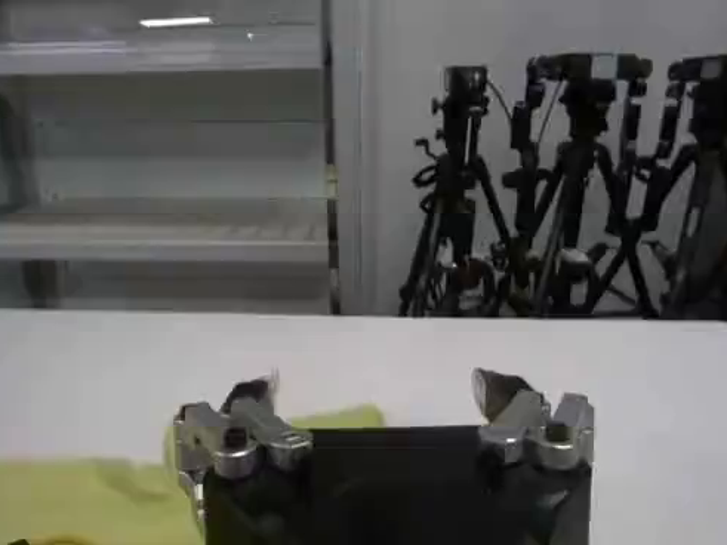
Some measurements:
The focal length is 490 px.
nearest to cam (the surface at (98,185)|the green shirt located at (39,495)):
the green shirt located at (39,495)
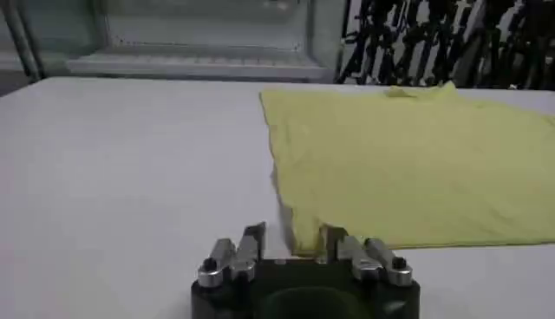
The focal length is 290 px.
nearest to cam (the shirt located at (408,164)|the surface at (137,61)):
the shirt located at (408,164)
